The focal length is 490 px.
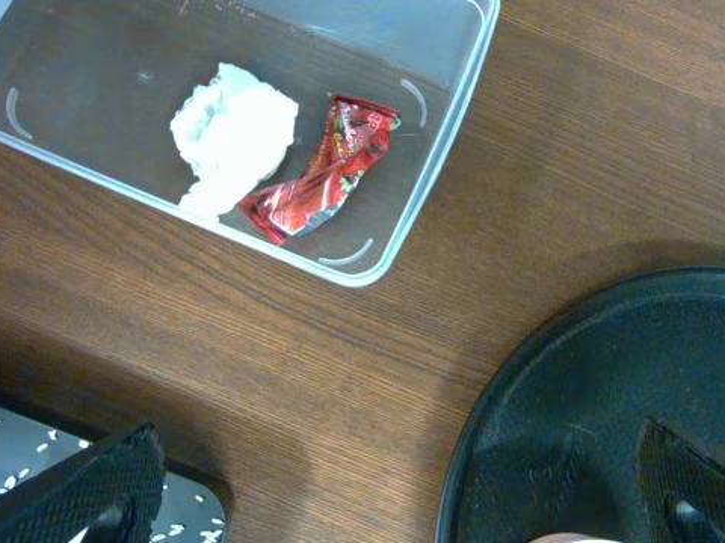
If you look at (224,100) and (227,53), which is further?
(227,53)

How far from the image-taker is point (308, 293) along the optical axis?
32.8 cm

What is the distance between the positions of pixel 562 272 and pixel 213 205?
232 millimetres

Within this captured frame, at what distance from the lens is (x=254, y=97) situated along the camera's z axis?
32.2 centimetres

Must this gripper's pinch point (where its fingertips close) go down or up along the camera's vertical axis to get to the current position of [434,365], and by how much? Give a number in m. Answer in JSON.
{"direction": "down", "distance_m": 0.028}

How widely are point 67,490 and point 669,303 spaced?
345 millimetres

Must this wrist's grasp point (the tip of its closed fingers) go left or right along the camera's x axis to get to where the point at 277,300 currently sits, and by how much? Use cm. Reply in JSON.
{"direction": "left", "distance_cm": 6.2}

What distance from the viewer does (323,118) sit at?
0.347m

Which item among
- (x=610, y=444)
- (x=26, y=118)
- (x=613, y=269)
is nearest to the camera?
(x=610, y=444)

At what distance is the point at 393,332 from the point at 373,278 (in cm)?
3.8

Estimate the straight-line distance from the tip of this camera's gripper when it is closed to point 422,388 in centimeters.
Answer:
22.6

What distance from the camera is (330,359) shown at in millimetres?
320

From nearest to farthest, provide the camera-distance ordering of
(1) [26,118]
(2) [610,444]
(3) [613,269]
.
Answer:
(2) [610,444]
(3) [613,269]
(1) [26,118]

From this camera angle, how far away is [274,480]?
1.011 ft

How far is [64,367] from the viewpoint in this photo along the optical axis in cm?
32.5

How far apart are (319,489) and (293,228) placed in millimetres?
162

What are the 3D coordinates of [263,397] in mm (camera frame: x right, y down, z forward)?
(-62, 80, 317)

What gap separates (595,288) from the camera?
32.3 centimetres

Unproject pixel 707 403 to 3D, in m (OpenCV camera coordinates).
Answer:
(0.227, 0.087, 0.302)

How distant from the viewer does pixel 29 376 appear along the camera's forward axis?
32.4cm

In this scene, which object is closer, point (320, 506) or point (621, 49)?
point (320, 506)

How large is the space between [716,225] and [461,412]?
227 mm

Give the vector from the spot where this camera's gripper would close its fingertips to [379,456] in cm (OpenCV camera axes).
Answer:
(0.4, 8.3, 21.4)

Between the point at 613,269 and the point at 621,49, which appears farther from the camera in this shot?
the point at 621,49

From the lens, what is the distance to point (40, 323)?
1.082 feet

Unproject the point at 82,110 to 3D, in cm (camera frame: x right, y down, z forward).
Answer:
(-19.3, -11.2, 35.4)

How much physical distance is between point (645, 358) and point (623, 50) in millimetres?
230
